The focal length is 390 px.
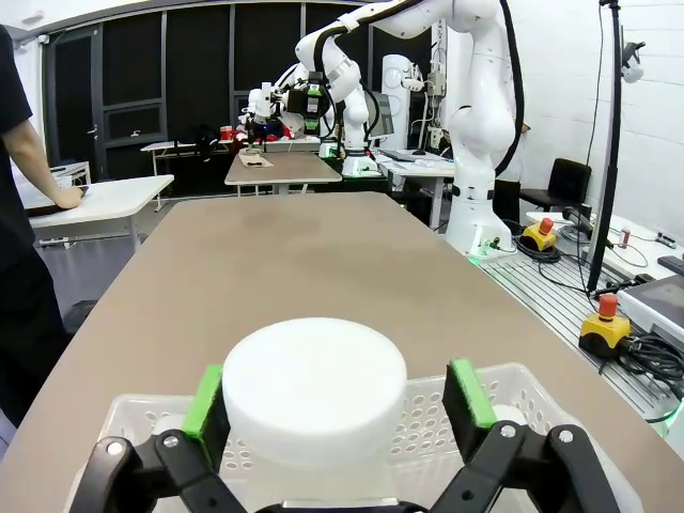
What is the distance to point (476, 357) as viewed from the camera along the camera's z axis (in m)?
0.39

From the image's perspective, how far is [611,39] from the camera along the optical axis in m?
0.54

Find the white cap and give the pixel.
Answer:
(312,383)

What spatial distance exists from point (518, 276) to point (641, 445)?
0.71 metres

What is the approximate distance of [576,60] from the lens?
251.2 centimetres

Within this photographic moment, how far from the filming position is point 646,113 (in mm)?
1917

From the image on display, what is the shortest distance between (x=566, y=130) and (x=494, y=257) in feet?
8.67

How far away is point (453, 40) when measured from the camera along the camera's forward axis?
4.14 metres

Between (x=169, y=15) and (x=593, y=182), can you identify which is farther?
(x=169, y=15)

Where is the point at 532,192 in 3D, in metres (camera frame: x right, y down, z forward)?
(1.564, -0.577, 2.833)

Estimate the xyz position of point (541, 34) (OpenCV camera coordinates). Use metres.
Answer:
(1.886, -2.145, 2.816)

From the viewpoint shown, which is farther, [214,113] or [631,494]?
[214,113]

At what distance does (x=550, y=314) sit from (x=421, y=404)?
625 mm

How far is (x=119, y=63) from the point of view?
3.75 m

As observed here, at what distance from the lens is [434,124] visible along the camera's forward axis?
15.623ft

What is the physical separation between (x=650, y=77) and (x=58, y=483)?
125.44 inches

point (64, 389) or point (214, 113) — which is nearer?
point (64, 389)

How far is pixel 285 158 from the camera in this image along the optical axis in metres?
2.54
